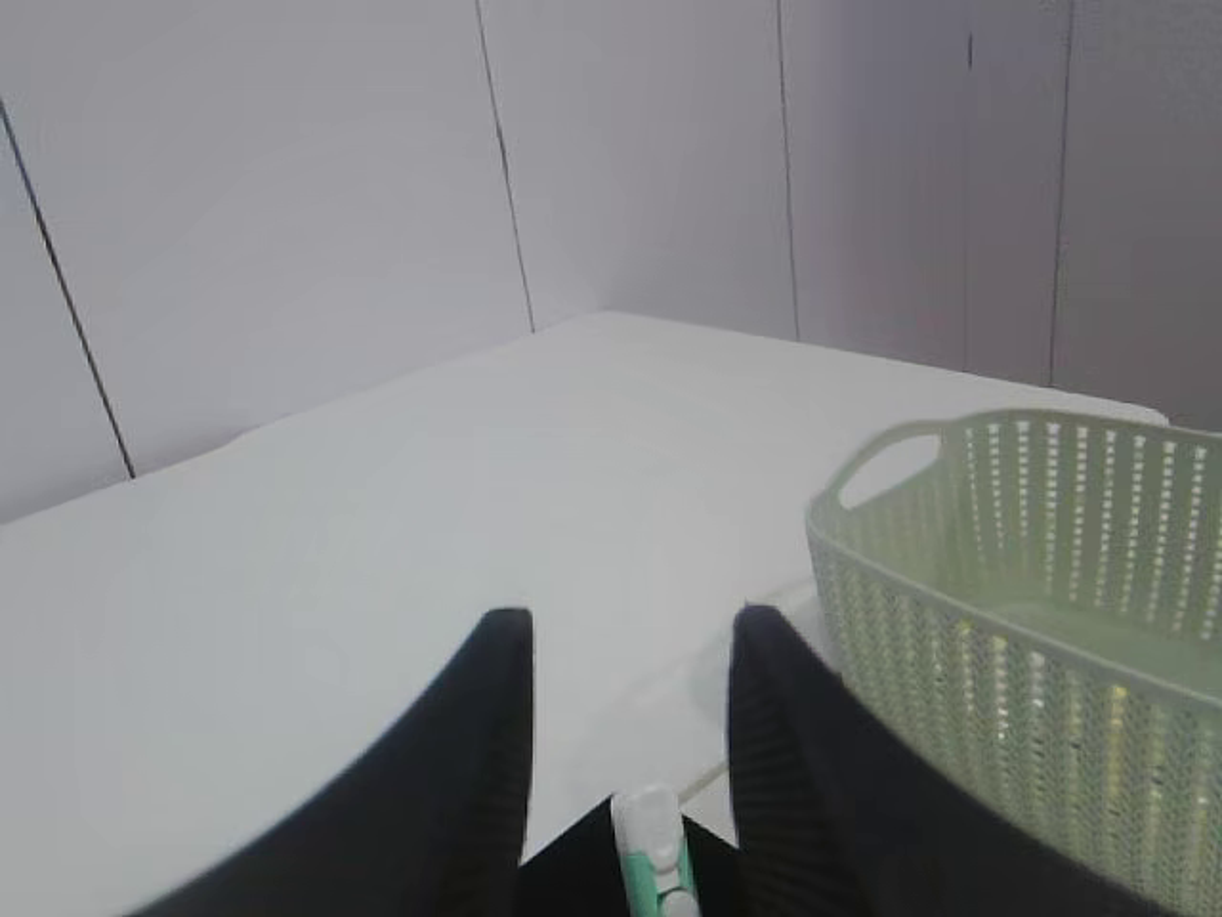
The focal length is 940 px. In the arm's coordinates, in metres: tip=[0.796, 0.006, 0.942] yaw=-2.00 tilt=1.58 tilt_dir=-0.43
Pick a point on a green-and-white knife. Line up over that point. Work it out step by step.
Green-and-white knife: at (648, 849)
Where the gripper would land: below the image
Offset right in the image ≈ -0.003 m
Offset up in the image ≈ 0.057 m
Image right, in the arm's axes = (cos(yaw), sin(yaw)) = (cos(-2.00), sin(-2.00)) = (-0.416, -0.909)
Image up, in the arm's axes = (-sin(yaw), cos(yaw)) = (0.909, -0.416)
Move = offset right * image right + offset up * image up = -0.003 * (-0.416, -0.909) + 0.057 * (0.909, -0.416) = (0.053, -0.021) m
Goal = tip + move = (0.796, 0.006) + (0.053, -0.021) = (0.849, -0.015) m
Length of the move = sqrt(0.053^2 + (-0.021)^2) = 0.057 m
Lined up already (within 0.02 m)? 0.057 >= 0.02, so no
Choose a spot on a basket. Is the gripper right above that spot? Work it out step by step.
Basket: at (1032, 612)
Where the gripper would land: below the image
Offset right in the image ≈ 0.170 m
Offset up in the image ≈ 0.272 m
Image right, in the arm's axes = (cos(yaw), sin(yaw)) = (cos(-2.00), sin(-2.00)) = (-0.416, -0.909)
Image up, in the arm's axes = (-sin(yaw), cos(yaw)) = (0.909, -0.416)
Move = offset right * image right + offset up * image up = 0.170 * (-0.416, -0.909) + 0.272 * (0.909, -0.416) = (0.177, -0.268) m
Goal = tip + move = (0.796, 0.006) + (0.177, -0.268) = (0.973, -0.262) m
Length of the move = sqrt(0.177^2 + (-0.268)^2) = 0.321 m
Lined up (within 0.02 m)? 0.321 >= 0.02, so no
